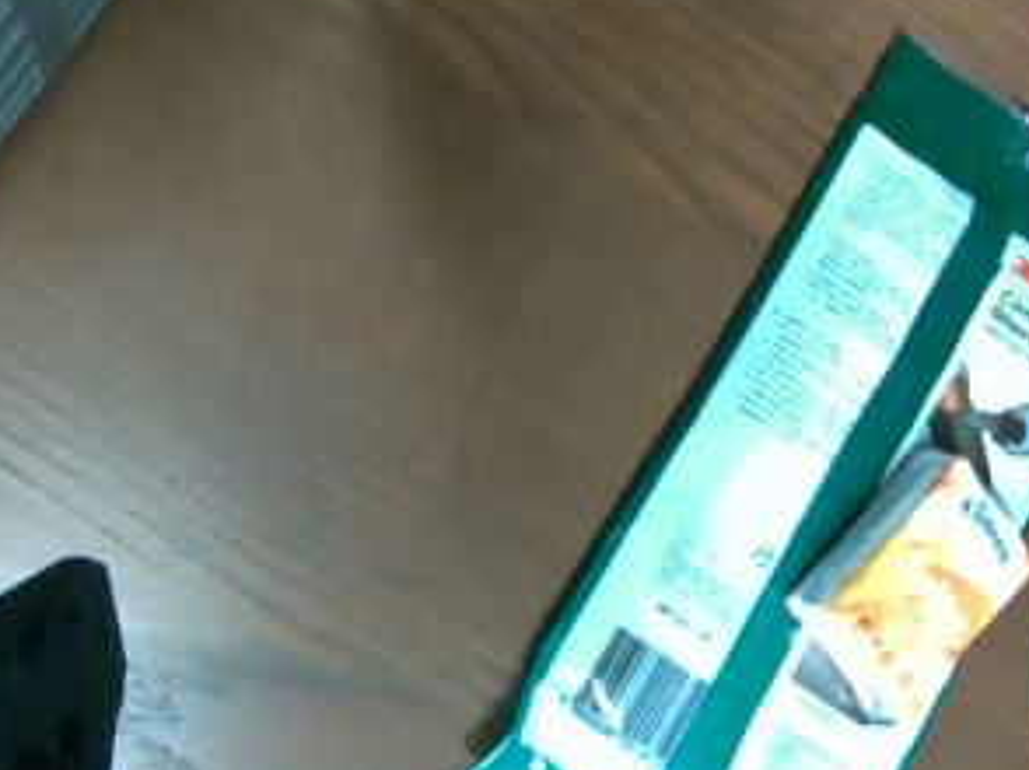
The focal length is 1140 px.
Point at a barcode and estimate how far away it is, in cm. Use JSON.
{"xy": [635, 705], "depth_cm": 36.0}
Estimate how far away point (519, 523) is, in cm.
37.1
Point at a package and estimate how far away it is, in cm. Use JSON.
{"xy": [922, 341], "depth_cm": 40.4}
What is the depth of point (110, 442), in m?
0.340
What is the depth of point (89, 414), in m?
0.339
